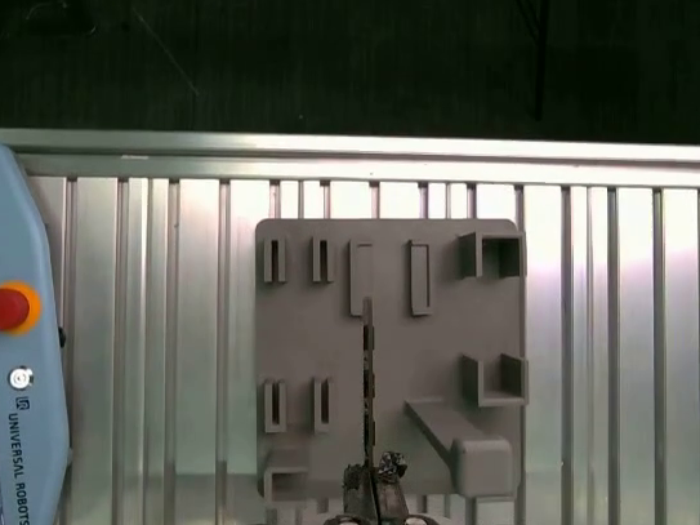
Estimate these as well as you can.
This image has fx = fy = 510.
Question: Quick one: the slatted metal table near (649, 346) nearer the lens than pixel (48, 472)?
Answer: No.

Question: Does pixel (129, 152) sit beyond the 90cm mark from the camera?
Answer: No.

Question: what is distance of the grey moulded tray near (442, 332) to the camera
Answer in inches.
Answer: 15.9in.

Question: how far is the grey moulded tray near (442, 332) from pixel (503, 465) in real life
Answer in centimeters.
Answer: 14.9cm.

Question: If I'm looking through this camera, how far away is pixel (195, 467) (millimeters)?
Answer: 389mm.

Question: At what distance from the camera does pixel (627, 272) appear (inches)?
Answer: 16.7in.

